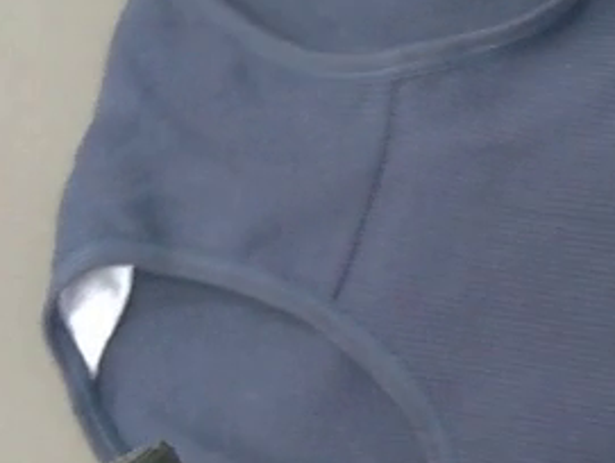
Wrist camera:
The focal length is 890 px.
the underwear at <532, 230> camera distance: 9.7 inches.
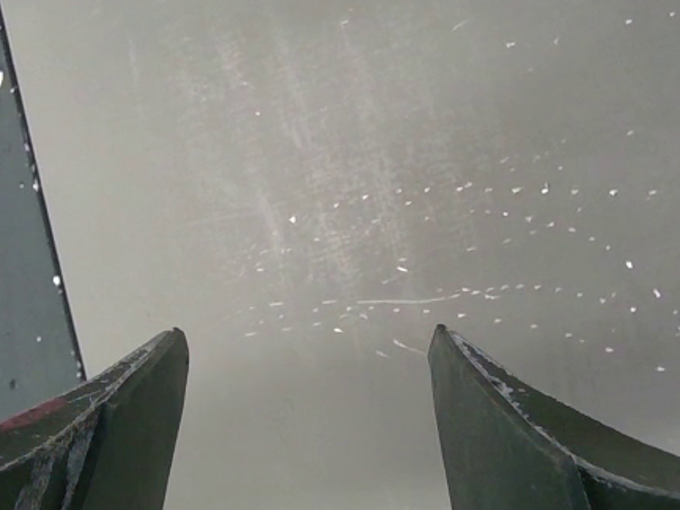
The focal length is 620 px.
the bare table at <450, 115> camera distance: 11.0 inches.
